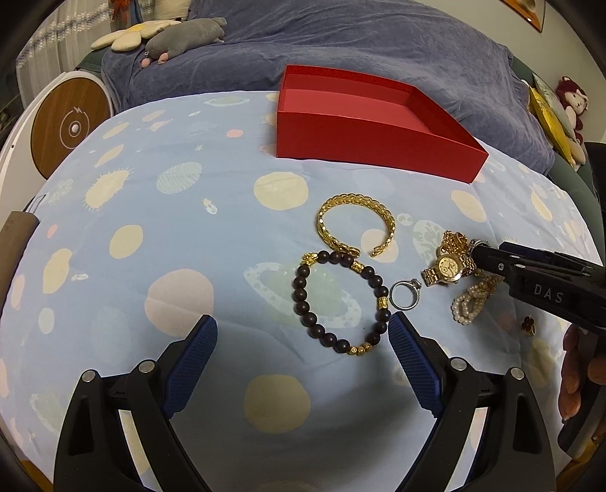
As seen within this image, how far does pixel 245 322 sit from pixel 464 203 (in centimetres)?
23.9

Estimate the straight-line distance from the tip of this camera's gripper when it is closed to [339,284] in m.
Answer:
0.031

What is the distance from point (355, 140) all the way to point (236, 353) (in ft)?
0.643

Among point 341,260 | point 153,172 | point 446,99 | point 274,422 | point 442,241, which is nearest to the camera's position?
point 274,422

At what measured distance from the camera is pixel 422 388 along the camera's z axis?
0.229 ft

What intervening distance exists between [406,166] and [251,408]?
24.8cm

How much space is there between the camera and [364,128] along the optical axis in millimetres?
183

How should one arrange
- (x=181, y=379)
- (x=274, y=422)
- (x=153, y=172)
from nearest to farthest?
(x=181, y=379)
(x=274, y=422)
(x=153, y=172)

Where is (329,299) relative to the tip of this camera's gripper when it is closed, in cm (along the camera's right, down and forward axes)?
(1.5, -0.8, 0.8)

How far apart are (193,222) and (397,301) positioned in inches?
6.07

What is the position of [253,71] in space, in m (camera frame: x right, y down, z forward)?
(-0.179, -0.645, 0.626)

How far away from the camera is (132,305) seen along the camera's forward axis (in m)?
0.121

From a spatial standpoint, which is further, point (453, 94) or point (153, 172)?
point (453, 94)

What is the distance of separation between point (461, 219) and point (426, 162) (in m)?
0.071

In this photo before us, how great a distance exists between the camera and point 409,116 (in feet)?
1.069

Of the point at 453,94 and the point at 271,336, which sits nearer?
the point at 271,336

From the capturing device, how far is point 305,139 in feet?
0.636

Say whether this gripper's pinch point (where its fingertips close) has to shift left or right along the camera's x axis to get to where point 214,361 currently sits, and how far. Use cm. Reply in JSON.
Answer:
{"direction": "left", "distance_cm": 4.8}

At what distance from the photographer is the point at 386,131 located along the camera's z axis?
185 mm

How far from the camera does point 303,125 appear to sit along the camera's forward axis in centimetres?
18.3

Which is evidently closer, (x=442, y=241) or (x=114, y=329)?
(x=114, y=329)

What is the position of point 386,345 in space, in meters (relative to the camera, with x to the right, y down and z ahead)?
(0.048, 0.053, 0.124)

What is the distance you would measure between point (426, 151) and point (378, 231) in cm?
11.4

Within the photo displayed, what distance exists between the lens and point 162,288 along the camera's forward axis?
0.429ft

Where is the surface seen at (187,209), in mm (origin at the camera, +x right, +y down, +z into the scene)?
(-94, -36, 169)

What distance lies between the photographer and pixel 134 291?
0.127 metres

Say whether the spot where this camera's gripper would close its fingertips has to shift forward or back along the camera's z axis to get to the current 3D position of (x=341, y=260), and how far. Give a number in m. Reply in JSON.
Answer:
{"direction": "forward", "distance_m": 0.021}
